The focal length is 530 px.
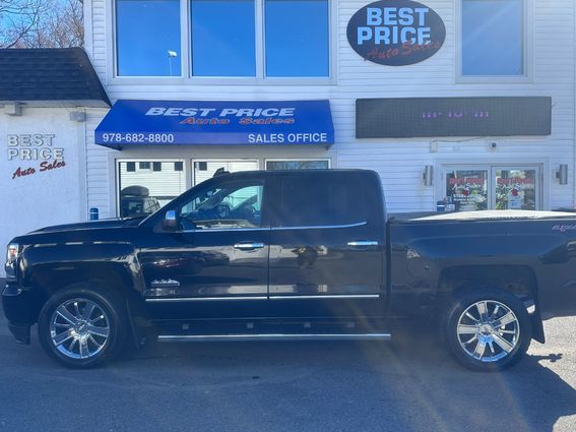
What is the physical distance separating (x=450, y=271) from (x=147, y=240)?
2.95 m

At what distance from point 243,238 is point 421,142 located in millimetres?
6572

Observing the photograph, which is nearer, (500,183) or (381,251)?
(381,251)

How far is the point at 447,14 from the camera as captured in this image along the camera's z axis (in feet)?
35.0

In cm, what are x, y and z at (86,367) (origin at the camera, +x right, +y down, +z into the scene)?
(-198, 149, 524)

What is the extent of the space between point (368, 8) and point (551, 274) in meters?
7.40

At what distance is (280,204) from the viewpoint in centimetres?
526

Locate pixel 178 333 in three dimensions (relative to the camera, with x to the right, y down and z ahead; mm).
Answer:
(-1081, 1162, 5229)

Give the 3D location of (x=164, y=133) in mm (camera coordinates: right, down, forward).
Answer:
(-2203, -1464, 9411)

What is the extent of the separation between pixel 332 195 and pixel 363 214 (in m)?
0.37

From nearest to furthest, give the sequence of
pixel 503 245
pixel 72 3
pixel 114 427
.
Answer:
1. pixel 114 427
2. pixel 503 245
3. pixel 72 3

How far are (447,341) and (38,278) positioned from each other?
13.3ft

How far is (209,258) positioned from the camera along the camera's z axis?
5.10 meters

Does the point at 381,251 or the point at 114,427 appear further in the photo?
the point at 381,251

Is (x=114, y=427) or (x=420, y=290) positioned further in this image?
(x=420, y=290)

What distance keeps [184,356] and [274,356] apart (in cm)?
97

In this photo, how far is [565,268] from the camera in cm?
496

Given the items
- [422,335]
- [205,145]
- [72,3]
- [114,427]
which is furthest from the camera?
[72,3]

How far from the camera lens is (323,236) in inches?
201

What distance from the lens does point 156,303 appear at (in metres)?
5.14

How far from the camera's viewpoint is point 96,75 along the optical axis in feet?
33.8

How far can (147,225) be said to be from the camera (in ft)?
17.0

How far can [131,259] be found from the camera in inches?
202
